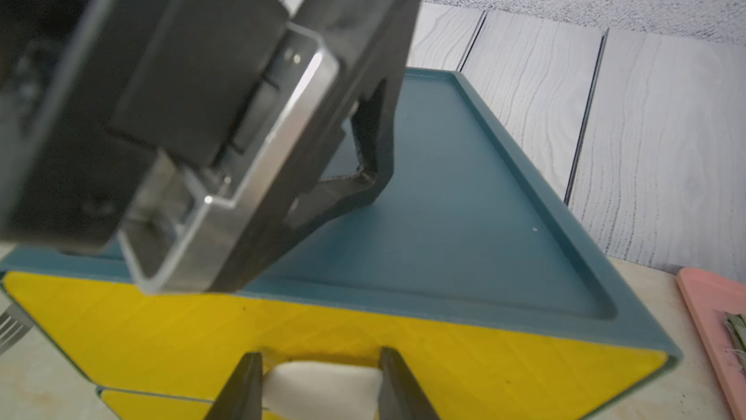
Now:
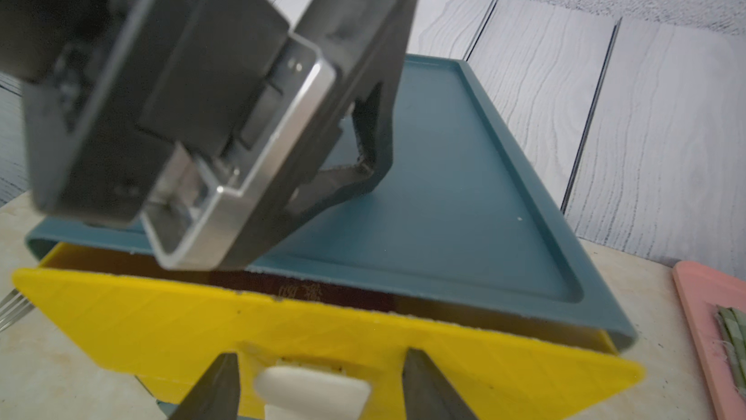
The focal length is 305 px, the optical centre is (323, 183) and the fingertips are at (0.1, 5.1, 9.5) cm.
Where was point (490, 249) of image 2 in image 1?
[506, 263]
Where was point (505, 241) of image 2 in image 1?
[521, 254]
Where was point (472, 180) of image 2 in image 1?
[479, 190]
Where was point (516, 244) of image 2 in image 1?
[534, 257]
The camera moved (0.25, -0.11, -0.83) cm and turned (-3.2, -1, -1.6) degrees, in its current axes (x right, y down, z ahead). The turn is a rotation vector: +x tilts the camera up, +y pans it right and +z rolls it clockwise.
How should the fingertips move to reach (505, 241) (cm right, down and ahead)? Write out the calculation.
Match in image 1: (521, 254)
Lens distortion: small, but non-square pixels can throw off triangulation
Depth ≈ 11.2 cm
Right of the camera = (x - centre x) × depth / focal length = (505 - 323) × 11.2 / 305 = 6.7 cm
Down from the camera = (y - centre y) × depth / focal length = (241 - 183) × 11.2 / 305 = 2.1 cm
Offset = (right, down, depth) - fingertips = (6.7, 2.1, 11.2) - (0.1, 5.1, 9.5) = (6.6, -3.0, 1.7) cm
Would closing now pinch that exact spot? no
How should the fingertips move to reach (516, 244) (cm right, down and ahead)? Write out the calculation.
Match in image 1: (534, 257)
Lens distortion: small
Corrected for the turn = (534, 257) rotated by (3.2, 1, 1.6) degrees = (537, 246)
Shift in x = 537 - 516 = 21 px
Pixels from centre = 537 - 323 = 214 px
Depth = (focal length × move right - pixels from centre × move ahead) / shift = (305 × 0.25 - 214 × (-0.83)) / 21 = (76.25 - (-177.62)) / 21 = 253.87 / 21 = 12.1 cm
Right of the camera ≈ 7.7 cm
Down from the camera ≈ 2.2 cm
Offset = (right, down, depth) - fingertips = (7.7, 2.2, 12.1) - (0.1, 5.1, 9.5) = (7.6, -2.9, 2.6) cm
Would closing now pinch that exact spot? no
